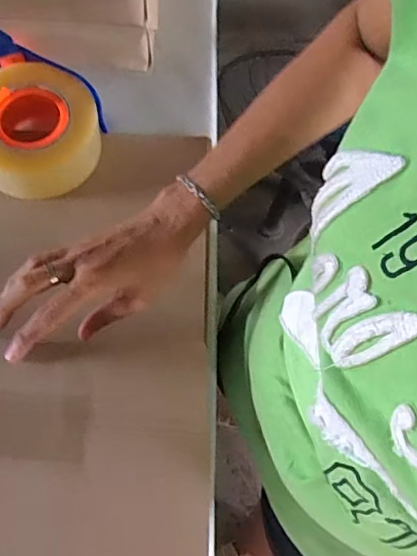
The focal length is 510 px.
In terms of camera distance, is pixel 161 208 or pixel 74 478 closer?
pixel 74 478

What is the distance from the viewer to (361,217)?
0.23 meters

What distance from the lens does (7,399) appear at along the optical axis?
375mm

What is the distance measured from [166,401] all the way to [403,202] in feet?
0.80

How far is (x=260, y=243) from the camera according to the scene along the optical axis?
1.40 meters

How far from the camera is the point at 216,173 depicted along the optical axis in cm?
40.1

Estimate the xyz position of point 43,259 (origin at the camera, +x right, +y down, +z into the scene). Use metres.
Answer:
(-0.130, -0.015, 0.391)

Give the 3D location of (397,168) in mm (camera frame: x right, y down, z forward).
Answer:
(76, -45, 211)

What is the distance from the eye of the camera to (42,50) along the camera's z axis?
55.2 centimetres

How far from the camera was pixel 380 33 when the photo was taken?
359mm

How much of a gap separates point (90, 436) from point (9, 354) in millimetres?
88

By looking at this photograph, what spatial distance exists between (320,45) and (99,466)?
354 mm

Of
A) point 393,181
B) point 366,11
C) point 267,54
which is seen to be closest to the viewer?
point 393,181

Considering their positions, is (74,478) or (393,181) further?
(74,478)

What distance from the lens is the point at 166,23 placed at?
986 millimetres

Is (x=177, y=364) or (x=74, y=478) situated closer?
(x=74, y=478)

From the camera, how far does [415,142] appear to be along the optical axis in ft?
0.67

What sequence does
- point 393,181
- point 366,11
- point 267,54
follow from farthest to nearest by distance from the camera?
point 267,54 → point 366,11 → point 393,181

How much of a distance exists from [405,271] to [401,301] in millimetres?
15

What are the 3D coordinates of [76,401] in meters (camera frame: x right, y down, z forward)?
(-0.100, 0.092, 0.379)

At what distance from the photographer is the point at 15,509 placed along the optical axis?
0.35m

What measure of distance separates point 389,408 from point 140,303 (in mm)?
227

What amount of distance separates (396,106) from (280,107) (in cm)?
18.8
